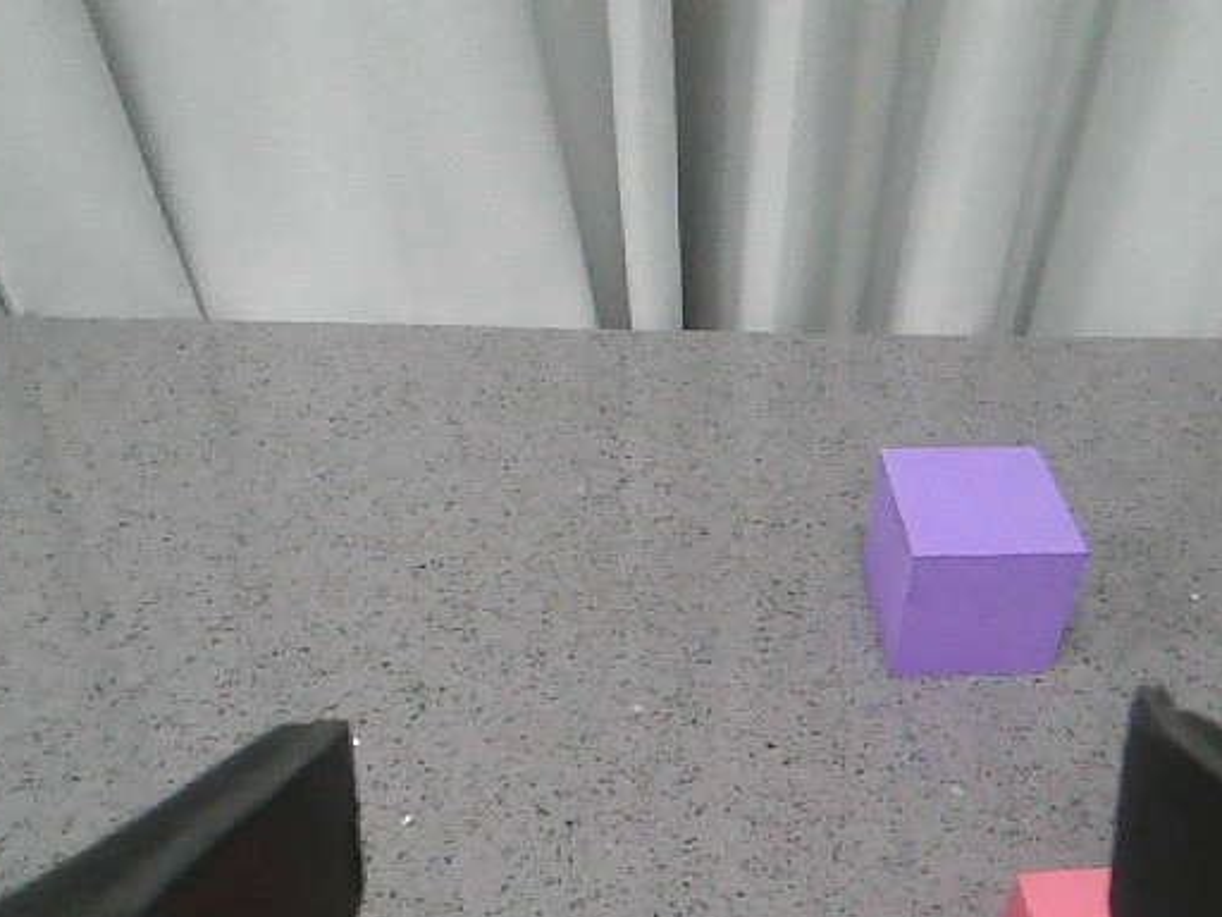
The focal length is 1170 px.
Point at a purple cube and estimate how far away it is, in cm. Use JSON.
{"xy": [977, 550], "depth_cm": 39.3}
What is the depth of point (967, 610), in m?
0.41
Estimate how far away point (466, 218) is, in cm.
57.0
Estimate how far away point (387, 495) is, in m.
0.50
